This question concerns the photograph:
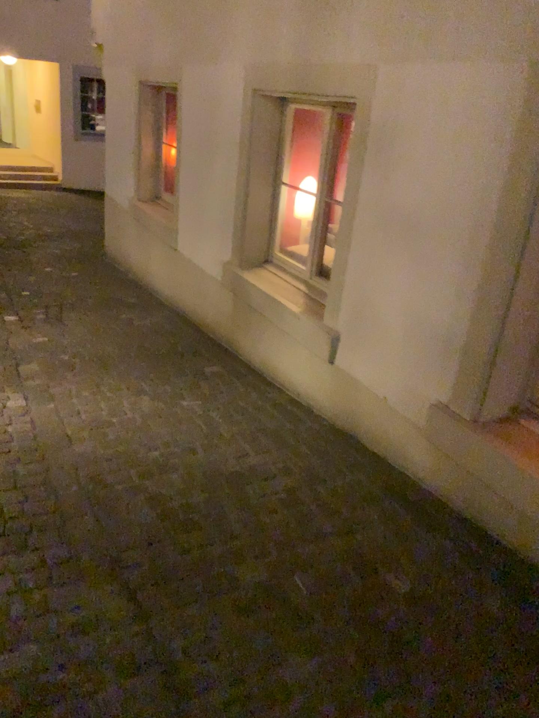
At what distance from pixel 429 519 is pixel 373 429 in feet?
1.86

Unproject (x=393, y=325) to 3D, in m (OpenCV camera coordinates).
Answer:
(0.52, -0.11, 2.49)

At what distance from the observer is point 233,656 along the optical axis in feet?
5.15

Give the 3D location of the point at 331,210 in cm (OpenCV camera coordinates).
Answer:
(34, -76, 324)

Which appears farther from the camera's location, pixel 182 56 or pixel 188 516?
pixel 182 56

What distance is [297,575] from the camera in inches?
73.3

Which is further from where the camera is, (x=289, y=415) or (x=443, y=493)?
(x=289, y=415)

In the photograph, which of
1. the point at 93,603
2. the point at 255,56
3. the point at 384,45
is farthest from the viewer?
the point at 255,56

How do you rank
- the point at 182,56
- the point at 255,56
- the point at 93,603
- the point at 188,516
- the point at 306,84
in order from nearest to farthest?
the point at 93,603, the point at 188,516, the point at 306,84, the point at 255,56, the point at 182,56

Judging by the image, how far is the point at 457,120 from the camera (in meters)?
2.06

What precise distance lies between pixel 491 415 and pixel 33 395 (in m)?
2.27

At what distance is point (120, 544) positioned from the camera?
6.55ft

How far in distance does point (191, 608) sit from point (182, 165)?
350 centimetres

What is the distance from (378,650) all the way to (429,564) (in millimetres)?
417

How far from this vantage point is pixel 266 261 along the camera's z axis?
12.6ft

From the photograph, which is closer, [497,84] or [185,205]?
[497,84]

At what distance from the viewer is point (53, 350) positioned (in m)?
3.82

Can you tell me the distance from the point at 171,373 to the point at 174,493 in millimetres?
1298

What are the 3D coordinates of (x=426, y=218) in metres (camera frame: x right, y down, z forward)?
(0.60, -0.50, 2.25)

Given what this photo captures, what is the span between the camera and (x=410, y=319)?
7.86ft

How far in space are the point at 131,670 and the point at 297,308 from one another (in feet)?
6.42

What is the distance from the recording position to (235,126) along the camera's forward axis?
3.60 meters

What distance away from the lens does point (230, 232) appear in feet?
12.5
